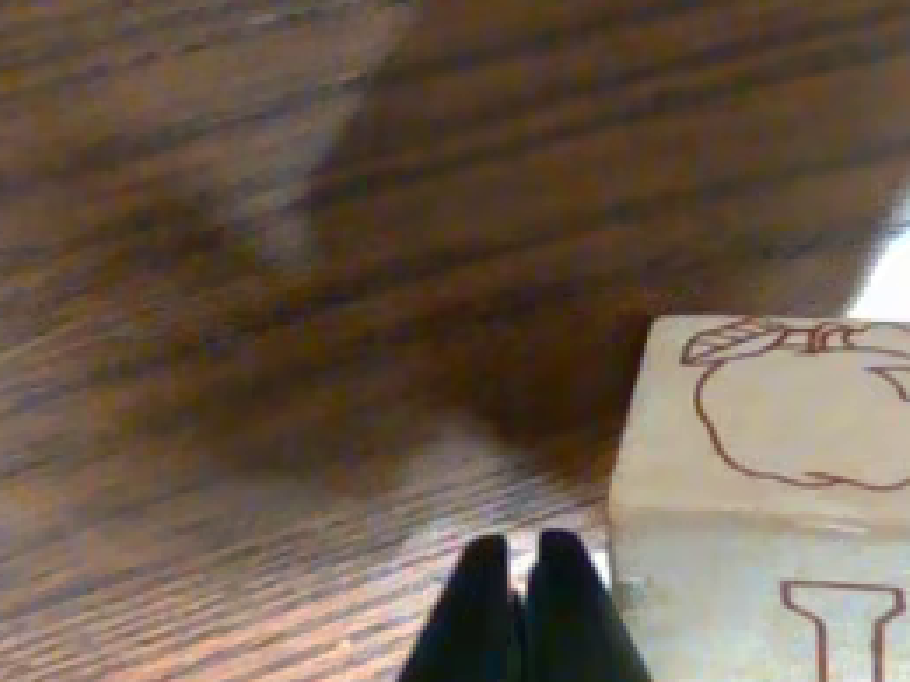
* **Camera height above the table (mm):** 86
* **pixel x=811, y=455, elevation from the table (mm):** 26
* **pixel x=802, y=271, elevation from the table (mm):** 0
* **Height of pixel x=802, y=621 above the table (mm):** 32
